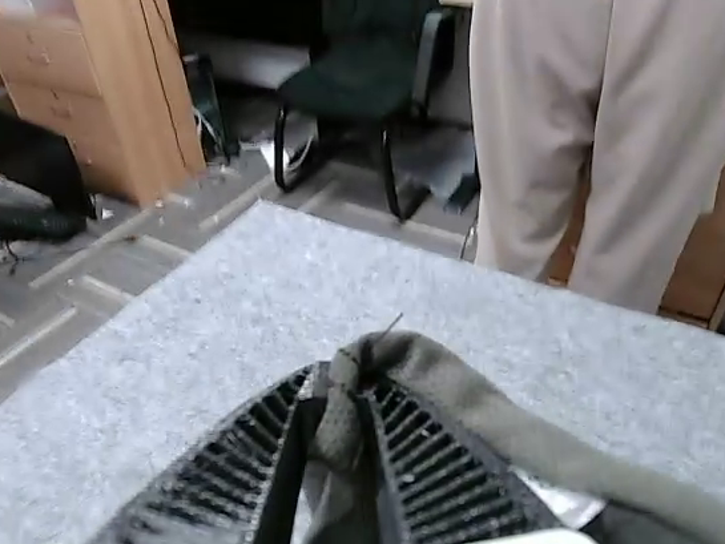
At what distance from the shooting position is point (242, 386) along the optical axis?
514 millimetres

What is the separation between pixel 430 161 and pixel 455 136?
0.20 m

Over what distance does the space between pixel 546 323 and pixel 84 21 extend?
1724 millimetres

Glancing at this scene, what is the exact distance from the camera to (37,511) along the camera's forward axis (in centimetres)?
45.0

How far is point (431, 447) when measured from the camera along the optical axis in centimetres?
9.8

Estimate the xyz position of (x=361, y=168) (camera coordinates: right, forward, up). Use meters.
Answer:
(-0.005, 2.207, 0.379)

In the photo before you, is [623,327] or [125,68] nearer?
[623,327]

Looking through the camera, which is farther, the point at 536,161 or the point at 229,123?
the point at 229,123

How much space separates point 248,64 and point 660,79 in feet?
6.48

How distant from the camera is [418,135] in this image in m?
2.35

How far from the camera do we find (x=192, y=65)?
7.095ft

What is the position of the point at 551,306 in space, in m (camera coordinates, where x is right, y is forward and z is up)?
(0.166, 0.531, -0.030)

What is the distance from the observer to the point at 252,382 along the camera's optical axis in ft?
1.69

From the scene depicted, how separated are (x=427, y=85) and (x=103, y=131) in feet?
3.46

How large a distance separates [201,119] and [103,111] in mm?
426

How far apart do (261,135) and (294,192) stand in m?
0.37

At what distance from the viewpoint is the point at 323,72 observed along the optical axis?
73.62 inches

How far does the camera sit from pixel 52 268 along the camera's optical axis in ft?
6.10

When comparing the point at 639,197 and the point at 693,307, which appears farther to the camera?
the point at 693,307

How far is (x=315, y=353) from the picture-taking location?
530 mm

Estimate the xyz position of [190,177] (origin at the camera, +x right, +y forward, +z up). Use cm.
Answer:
(-62.6, 220.9, 34.4)

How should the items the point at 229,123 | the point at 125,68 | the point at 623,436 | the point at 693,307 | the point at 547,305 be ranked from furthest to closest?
1. the point at 229,123
2. the point at 125,68
3. the point at 693,307
4. the point at 547,305
5. the point at 623,436

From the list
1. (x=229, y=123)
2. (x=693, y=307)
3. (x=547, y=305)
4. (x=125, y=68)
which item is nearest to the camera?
(x=547, y=305)
